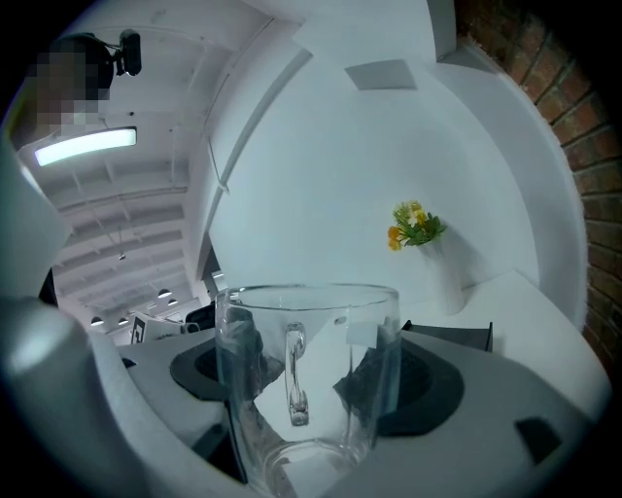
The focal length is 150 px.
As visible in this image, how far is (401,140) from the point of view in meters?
0.389

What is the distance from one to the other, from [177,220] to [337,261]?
4.098 m

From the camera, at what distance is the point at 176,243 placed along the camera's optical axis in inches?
143.65

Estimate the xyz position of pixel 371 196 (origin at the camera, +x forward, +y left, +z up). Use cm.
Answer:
(50.9, -22.6, 20.2)

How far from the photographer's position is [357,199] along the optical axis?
547 mm

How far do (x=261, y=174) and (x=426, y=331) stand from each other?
1.071m

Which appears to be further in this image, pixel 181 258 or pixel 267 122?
pixel 181 258

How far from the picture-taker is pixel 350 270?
0.638 meters

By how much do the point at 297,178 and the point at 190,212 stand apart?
2.667 metres

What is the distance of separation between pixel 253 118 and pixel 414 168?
103.1 cm

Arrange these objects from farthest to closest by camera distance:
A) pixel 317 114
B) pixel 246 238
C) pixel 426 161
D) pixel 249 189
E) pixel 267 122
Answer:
pixel 246 238 > pixel 249 189 > pixel 267 122 > pixel 317 114 > pixel 426 161

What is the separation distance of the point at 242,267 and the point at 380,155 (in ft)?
4.478

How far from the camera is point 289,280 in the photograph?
3.023 ft

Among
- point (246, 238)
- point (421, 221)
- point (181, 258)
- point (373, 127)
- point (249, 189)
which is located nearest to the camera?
point (421, 221)

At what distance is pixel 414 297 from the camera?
1.569 ft

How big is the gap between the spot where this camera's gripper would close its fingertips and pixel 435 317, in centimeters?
50.9

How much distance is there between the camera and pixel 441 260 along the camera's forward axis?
0.322 m

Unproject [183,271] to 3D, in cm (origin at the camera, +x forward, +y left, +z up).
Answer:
(458.7, 494.1, -80.7)

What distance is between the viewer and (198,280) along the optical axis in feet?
13.288

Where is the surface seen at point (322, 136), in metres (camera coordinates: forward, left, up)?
(0.564, -0.049, 0.515)

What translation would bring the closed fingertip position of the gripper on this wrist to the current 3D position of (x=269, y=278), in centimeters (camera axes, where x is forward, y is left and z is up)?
(95.3, 30.2, -15.3)

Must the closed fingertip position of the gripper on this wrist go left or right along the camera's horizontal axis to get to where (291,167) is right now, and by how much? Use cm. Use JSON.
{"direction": "left", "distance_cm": 10.0}

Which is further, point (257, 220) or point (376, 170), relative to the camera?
point (257, 220)

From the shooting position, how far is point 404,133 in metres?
0.375

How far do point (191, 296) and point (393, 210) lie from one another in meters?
7.219

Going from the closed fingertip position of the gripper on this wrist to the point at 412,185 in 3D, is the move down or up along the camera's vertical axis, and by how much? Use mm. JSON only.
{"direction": "up", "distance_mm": 273}

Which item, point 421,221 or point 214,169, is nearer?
point 421,221
